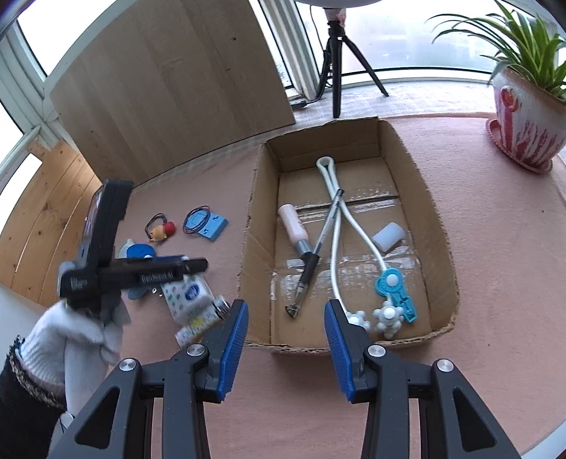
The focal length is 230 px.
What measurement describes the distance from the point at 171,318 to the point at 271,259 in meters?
0.156

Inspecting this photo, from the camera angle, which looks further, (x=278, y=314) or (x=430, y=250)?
(x=278, y=314)

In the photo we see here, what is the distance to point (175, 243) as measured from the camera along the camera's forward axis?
0.340 meters

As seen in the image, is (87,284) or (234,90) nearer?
(87,284)

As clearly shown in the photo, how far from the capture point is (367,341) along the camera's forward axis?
8.2 centimetres

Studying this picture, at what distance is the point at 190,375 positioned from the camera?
0.060 metres

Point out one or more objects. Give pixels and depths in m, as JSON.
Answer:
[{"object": "white massager", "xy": [356, 227], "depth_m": 0.232}, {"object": "pen", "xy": [309, 268], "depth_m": 0.226}, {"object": "small bottle", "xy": [293, 227], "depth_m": 0.252}]

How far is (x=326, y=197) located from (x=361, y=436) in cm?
26.6

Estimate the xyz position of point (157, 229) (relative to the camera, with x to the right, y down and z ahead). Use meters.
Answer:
(-0.207, -0.003, 0.351)

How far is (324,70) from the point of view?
393 mm

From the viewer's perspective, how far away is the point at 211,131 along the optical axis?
44.1 cm

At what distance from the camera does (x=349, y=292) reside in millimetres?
211

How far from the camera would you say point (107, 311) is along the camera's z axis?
0.559 feet

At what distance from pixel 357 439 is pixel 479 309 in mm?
166

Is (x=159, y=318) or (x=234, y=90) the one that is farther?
(x=234, y=90)

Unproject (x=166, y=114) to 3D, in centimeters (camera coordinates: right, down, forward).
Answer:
(-24.1, -24.4, 40.6)

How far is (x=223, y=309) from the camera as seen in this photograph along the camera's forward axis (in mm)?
236

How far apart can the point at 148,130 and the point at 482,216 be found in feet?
2.006
